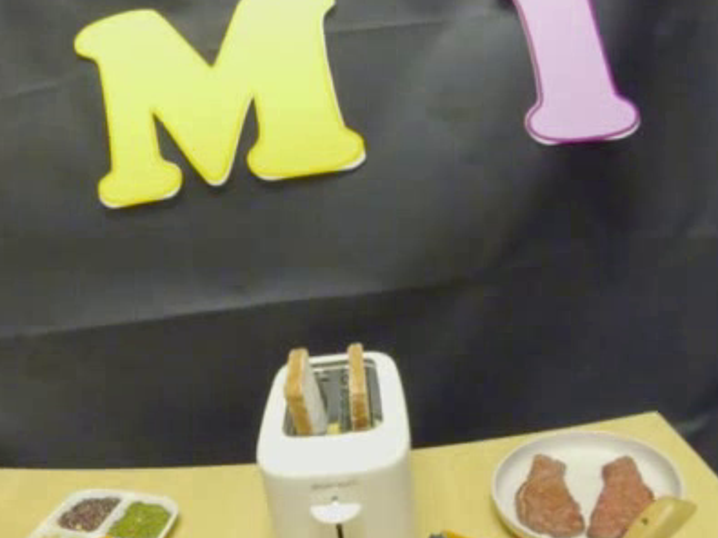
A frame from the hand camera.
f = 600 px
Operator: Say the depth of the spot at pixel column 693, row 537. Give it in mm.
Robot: 439 mm
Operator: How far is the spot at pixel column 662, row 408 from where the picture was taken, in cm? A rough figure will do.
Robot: 82 cm
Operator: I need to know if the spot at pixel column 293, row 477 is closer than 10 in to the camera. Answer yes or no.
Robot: no
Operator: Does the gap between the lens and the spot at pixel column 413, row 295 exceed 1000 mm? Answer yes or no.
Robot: no
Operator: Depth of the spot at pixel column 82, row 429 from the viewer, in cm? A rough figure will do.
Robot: 76 cm
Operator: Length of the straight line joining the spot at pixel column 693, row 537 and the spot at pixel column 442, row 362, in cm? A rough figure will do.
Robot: 43 cm
